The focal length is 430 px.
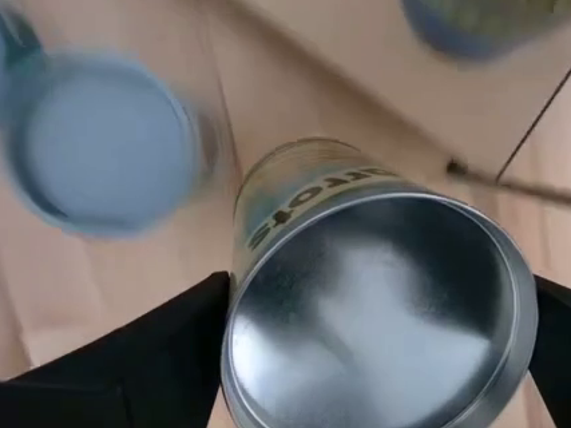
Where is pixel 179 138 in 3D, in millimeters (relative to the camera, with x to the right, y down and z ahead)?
(-36, -26, 156)

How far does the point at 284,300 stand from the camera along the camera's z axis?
97 mm

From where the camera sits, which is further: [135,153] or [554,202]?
[554,202]

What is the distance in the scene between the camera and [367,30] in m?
0.184

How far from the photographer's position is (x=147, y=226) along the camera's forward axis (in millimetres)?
162

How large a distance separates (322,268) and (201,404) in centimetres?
3.7

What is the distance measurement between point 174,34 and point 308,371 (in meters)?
0.195

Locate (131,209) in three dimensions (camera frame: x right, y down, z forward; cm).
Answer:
(-5.4, -0.2, 16.2)

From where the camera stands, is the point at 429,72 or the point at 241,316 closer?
the point at 241,316

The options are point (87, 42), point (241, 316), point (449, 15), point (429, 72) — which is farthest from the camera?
point (87, 42)

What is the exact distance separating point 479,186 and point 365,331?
0.570ft

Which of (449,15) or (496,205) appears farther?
(496,205)

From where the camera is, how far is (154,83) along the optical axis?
154 millimetres

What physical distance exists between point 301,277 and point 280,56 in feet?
0.545

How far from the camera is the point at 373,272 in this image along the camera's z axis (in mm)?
96

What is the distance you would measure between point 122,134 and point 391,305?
11.3 cm

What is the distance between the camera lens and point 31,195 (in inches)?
6.34

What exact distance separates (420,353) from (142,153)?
11.5cm

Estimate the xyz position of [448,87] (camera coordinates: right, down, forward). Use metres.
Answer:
(0.074, -0.057, 0.186)

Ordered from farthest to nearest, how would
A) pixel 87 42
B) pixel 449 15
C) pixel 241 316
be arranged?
1. pixel 87 42
2. pixel 449 15
3. pixel 241 316

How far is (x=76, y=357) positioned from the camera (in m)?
0.067

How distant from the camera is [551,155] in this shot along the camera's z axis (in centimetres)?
23.4

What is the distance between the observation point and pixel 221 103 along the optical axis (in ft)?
0.771
